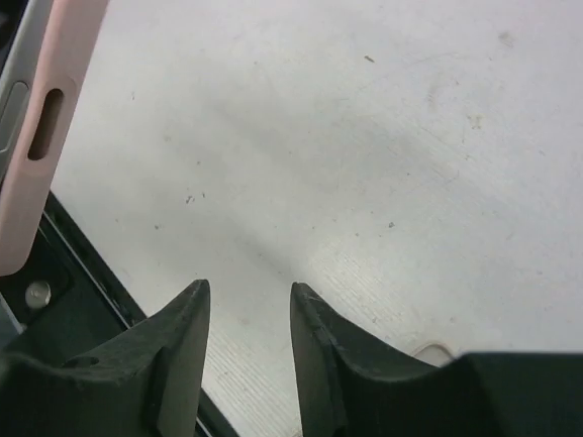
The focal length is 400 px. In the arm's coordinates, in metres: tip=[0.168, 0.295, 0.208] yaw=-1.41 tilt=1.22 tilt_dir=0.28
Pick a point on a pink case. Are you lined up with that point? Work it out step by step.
Pink case: pixel (76, 19)
Spot straight below the gripper: (324, 341)
Offset right in the image ≈ -0.014 m
Offset up in the image ≈ 0.045 m
Image right, in the arm's axes = (cos(yaw), sin(yaw)) = (cos(-1.41), sin(-1.41)) = (0.160, -0.987)
Image up, in the arm's axes = (-sin(yaw), cos(yaw)) = (0.987, 0.160)
Move = offset right · image right + offset up · image up = -0.014 · (0.160, -0.987) + 0.045 · (0.987, 0.160) = (0.042, 0.021) m
Goal = tip + move = (0.168, 0.295) + (0.042, 0.021) = (0.210, 0.316) m
Length of the move = √(0.042² + 0.021²) = 0.047 m
Lined up (within 0.02 m)? 0.047 ≥ 0.02, so no
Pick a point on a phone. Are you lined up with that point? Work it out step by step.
Phone: pixel (13, 58)
Spot straight below the gripper: (324, 341)
Offset right in the image ≈ -0.028 m
Offset up in the image ≈ 0.037 m
Image right, in the arm's axes = (cos(yaw), sin(yaw)) = (cos(-1.41), sin(-1.41)) = (0.160, -0.987)
Image up, in the arm's axes = (-sin(yaw), cos(yaw)) = (0.987, 0.160)
Move = offset right · image right + offset up · image up = -0.028 · (0.160, -0.987) + 0.037 · (0.987, 0.160) = (0.032, 0.034) m
Goal = tip + move = (0.168, 0.295) + (0.032, 0.034) = (0.200, 0.329) m
Length of the move = √(0.032² + 0.034²) = 0.047 m
Lined up (within 0.02 m)? 0.047 ≥ 0.02, so no
